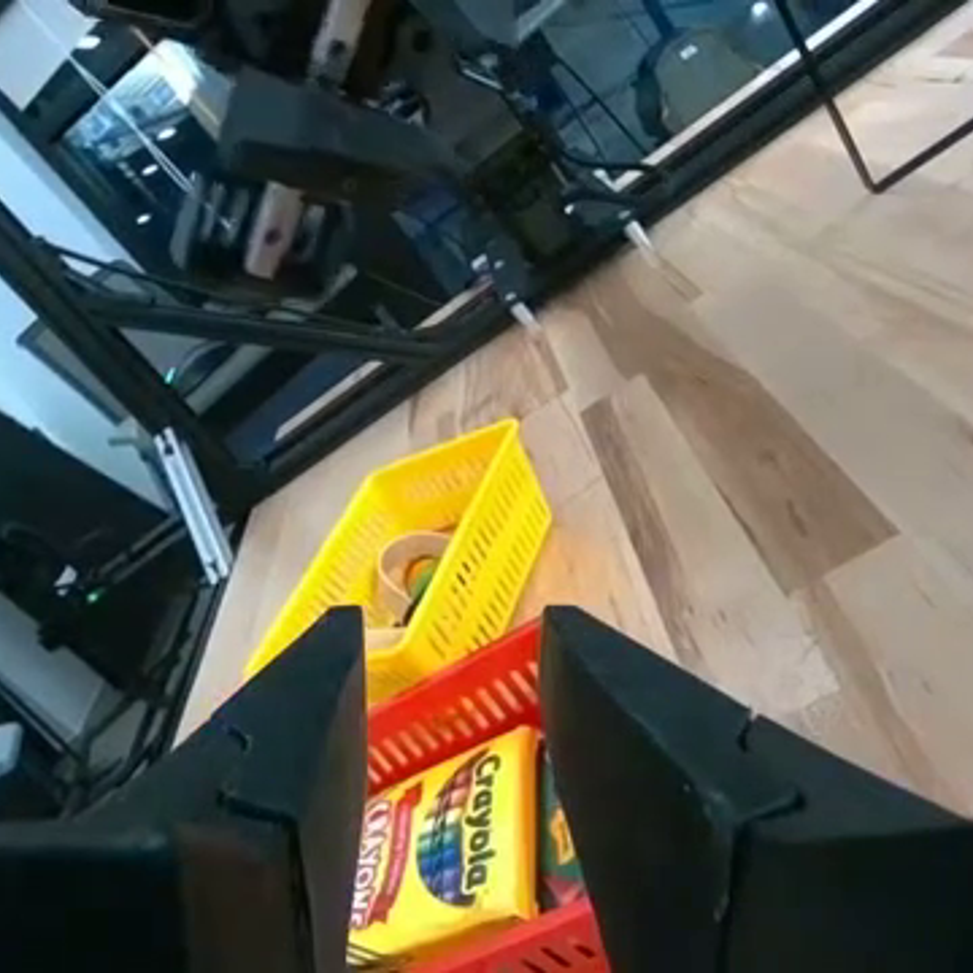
<question>To be placed on the red basket near <471, 701>, does the yellow basket near <490, 504> have to go down or up in the frame?</question>
<answer>down</answer>
<question>Answer right or left: which side of the yellow basket near <490, 504> is the gripper on in the image?</question>
<answer>left</answer>
<question>Is it true that advancing the gripper 20 cm would make its fingertips overshoot the yellow basket near <490, 504>? True or false?</question>
<answer>false</answer>
